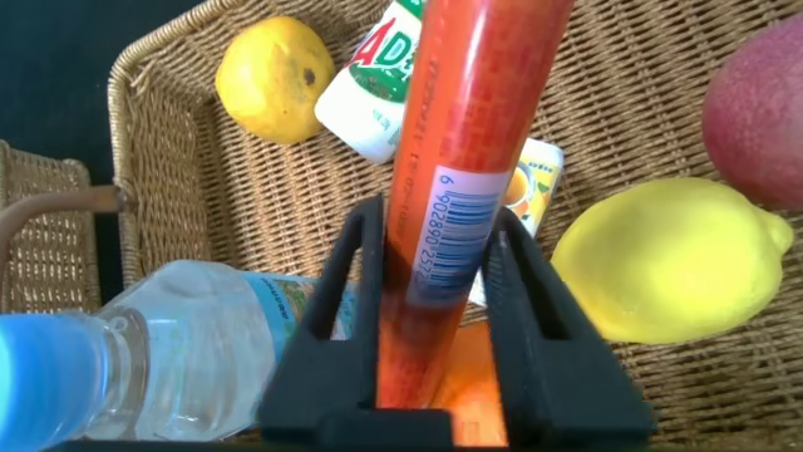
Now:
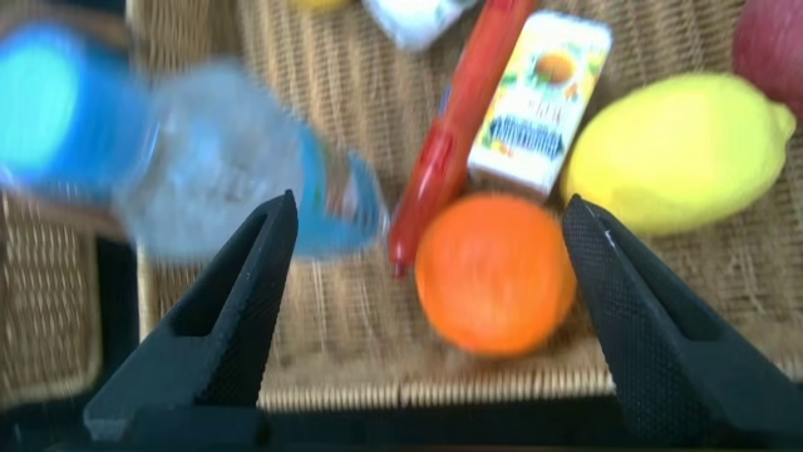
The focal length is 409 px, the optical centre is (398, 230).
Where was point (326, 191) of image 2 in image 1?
hidden
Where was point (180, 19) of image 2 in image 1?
[166, 168]
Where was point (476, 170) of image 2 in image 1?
hidden
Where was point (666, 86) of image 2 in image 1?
[637, 200]
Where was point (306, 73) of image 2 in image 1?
[290, 199]
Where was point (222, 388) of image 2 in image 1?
on the gripper
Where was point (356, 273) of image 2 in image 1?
hidden
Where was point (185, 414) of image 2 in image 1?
on the gripper
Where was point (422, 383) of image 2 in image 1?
out of view
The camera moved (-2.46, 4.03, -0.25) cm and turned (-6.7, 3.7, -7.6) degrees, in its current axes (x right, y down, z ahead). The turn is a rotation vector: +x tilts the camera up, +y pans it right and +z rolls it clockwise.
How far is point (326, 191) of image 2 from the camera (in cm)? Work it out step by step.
Same point in image 1: hidden, so can't triangulate
Depth ≈ 15.6 cm
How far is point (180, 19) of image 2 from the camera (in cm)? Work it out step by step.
Same point in image 1: (166, 168)
Lens distortion: small
Corrected for the turn = (166, 168) rotated by (6.7, -3.7, 7.6) degrees = (136, 80)
Disparity in y = 80 - 19 = 61 px
Pixels from centre = 80 - 230 = -150 px
Depth = (focal length * move down - pixels from centre * move ahead) / disparity = (409 * 4.03 - (-150) * (-0.25)) / 61 = (1648.27 - 37.5) / 61 = 1610.77 / 61 = 26.4 cm
